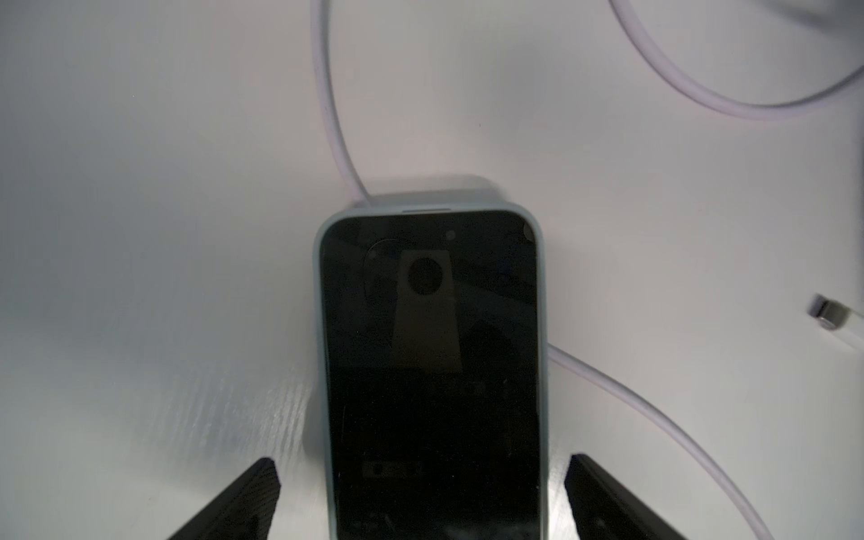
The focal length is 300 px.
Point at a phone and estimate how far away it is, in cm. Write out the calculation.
Position in the image: (430, 291)
Endpoints: (322, 378), (545, 370)
Apparent size = √((545 - 322)² + (378 - 370)²) = 223 px
Actual size ≈ 6.9 cm
Distance from the camera = focal length × actual size / apparent size = 300 × 6.9 / 223 = 9.3 cm
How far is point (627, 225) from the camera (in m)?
0.11
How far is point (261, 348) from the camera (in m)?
0.11
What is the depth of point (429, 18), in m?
0.10
